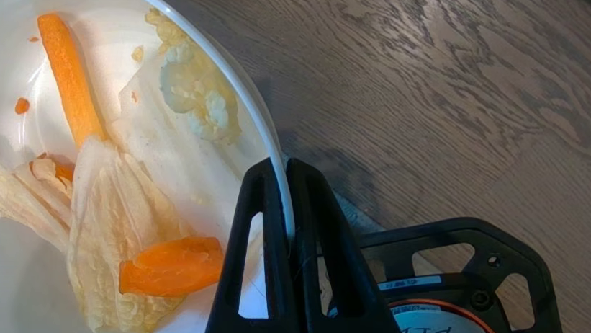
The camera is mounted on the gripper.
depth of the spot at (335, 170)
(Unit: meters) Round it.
0.80m, roughly.
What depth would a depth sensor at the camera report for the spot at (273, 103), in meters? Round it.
Maybe 0.76m.
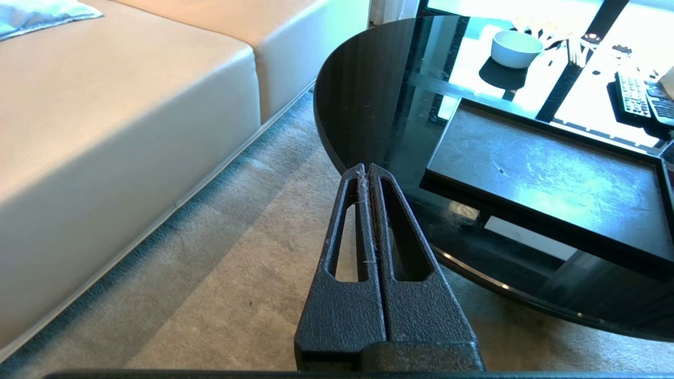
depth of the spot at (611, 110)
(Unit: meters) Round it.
0.72m, roughly.
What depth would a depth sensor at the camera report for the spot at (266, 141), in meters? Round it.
Maybe 1.27m.
